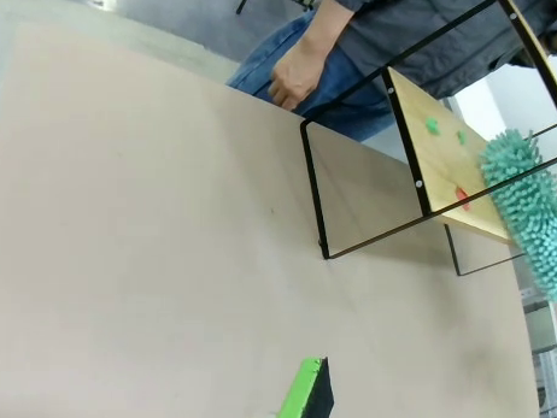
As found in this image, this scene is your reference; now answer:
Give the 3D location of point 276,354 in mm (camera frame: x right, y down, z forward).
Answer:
(-2, 163, 467)

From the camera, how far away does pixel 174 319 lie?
0.404m

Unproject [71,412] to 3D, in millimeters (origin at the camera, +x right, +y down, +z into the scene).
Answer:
(-161, 154, 284)

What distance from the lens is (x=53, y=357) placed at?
293 mm

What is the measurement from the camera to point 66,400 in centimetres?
28.5

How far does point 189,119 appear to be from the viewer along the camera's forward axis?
529mm

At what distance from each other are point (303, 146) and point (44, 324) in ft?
1.525

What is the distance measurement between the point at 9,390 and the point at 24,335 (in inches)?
1.80

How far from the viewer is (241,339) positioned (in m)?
0.448

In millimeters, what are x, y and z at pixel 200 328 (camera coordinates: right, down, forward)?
(-79, 120, 422)

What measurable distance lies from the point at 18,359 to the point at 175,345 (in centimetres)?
15.7

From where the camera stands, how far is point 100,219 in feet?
1.278

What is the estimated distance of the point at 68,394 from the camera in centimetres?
28.8

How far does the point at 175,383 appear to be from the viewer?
371 mm

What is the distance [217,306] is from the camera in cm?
44.6
